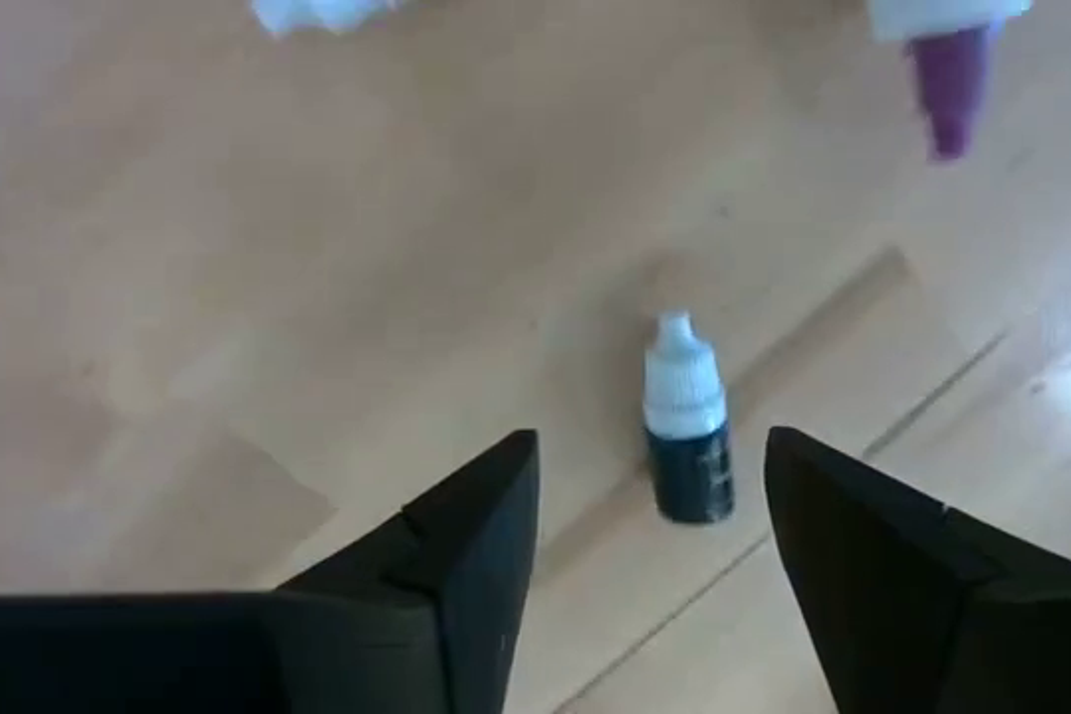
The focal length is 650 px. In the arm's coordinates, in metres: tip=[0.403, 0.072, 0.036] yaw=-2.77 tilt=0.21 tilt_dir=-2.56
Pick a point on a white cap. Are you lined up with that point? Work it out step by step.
White cap: pixel (685, 407)
Where the gripper would land: (614, 376)
Offset right in the image ~ 0.012 m
Offset up in the image ~ -0.002 m
Image right, in the arm's axes = (cos(yaw), sin(yaw)) = (cos(-2.77), sin(-2.77)) = (-0.932, -0.363)
Image up, in the arm's axes = (-sin(yaw), cos(yaw)) = (0.363, -0.932)
Move = offset right * image right + offset up * image up = 0.012 * (-0.932, -0.363) + (-0.002) * (0.363, -0.932) = (-0.012, -0.002) m
Goal = tip + move = (0.403, 0.072) + (-0.012, -0.002) = (0.391, 0.070) m
Length of the move = sqrt((-0.012)**2 + (-0.002)**2) = 0.012 m
Lined up (within 0.02 m)? 0.012 < 0.02, so yes
